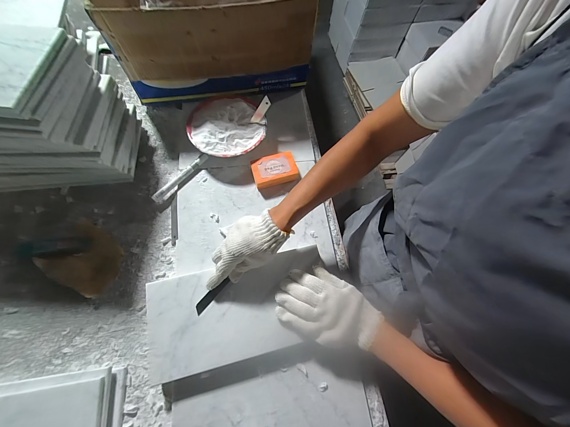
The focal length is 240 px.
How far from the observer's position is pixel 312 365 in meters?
0.400

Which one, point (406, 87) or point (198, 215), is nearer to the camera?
point (406, 87)

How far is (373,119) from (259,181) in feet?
0.823

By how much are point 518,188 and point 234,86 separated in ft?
1.917

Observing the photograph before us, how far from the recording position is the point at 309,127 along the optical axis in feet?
1.985

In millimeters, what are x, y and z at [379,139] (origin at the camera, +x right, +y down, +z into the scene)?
(126, -98, 318)

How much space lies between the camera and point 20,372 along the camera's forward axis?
38.7 cm

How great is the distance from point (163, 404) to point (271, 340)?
197mm

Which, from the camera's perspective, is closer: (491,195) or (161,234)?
(491,195)

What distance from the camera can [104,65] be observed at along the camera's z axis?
0.673 metres

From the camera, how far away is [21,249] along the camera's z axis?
451mm

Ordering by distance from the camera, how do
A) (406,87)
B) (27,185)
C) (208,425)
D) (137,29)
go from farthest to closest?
1. (27,185)
2. (137,29)
3. (208,425)
4. (406,87)

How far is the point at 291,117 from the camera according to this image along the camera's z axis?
605 mm

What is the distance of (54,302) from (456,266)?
60.6 centimetres

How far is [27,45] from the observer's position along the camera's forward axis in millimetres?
334

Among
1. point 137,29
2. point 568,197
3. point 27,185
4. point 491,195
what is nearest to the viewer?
point 568,197

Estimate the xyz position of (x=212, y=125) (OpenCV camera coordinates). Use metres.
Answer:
(-0.154, -0.187, 0.511)

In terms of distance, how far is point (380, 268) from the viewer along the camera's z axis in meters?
0.359

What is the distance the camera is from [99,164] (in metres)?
0.434

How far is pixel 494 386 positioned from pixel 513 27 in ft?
0.964

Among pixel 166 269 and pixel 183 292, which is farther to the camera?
pixel 166 269

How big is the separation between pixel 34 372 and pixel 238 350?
1.098 feet

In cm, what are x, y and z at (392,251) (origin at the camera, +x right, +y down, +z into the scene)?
(16.0, 5.7, 35.7)
